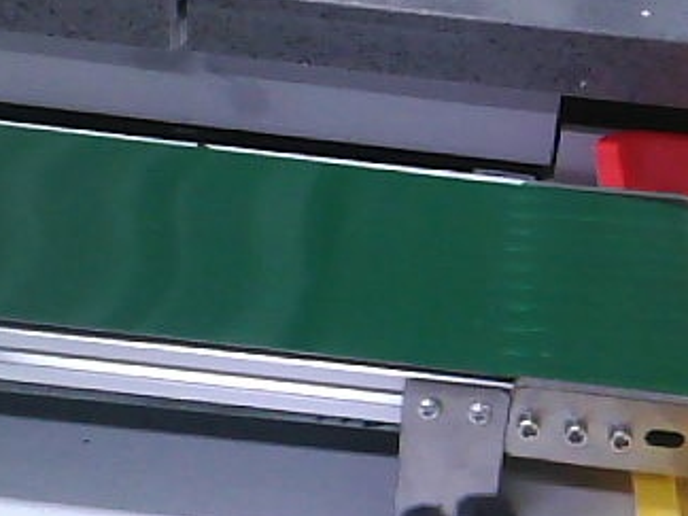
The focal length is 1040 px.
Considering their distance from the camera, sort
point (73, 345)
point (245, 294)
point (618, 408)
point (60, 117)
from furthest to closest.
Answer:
point (60, 117) > point (245, 294) > point (73, 345) > point (618, 408)

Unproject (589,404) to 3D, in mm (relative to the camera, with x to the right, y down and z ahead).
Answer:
(74, 45, 311)

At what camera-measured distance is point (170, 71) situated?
25.31 inches

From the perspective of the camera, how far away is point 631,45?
570 mm

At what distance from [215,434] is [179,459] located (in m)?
0.02

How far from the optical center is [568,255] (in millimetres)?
392

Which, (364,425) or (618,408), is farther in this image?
(364,425)

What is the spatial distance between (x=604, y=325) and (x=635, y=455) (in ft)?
0.17

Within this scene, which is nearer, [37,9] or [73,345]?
[73,345]

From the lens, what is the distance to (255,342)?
1.088ft

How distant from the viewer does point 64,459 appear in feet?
1.27

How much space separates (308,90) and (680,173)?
0.23 metres

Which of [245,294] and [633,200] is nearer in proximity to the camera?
[245,294]

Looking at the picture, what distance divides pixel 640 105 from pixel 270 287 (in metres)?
0.33

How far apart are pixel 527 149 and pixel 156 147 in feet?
0.83

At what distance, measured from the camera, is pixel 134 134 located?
2.191 ft

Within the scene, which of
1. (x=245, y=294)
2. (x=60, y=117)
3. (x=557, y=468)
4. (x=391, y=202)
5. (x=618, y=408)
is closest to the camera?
(x=618, y=408)

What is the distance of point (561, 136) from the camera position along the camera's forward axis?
622 millimetres

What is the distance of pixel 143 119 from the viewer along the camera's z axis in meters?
0.67

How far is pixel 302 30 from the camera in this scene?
23.79 inches

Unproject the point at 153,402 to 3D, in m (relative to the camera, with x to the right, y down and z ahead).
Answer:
(-0.061, 0.047, 0.343)

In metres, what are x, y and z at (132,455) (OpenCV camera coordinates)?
(-0.077, 0.073, 0.391)
